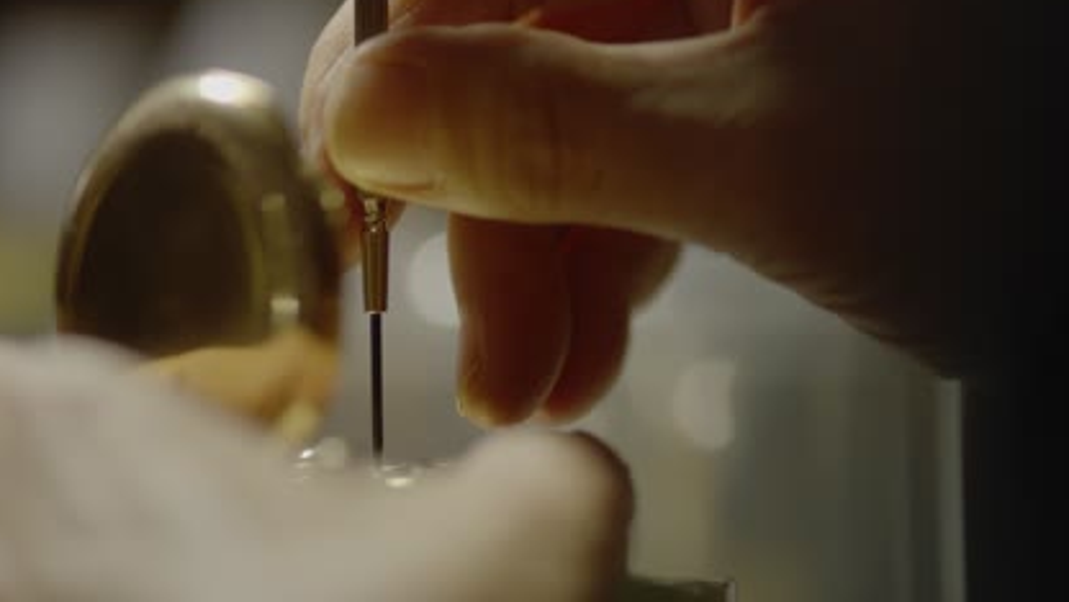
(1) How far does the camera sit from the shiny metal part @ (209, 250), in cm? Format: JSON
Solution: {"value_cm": 28.8}
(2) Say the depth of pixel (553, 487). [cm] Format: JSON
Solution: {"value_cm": 27.3}
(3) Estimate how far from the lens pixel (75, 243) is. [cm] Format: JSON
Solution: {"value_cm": 29.3}
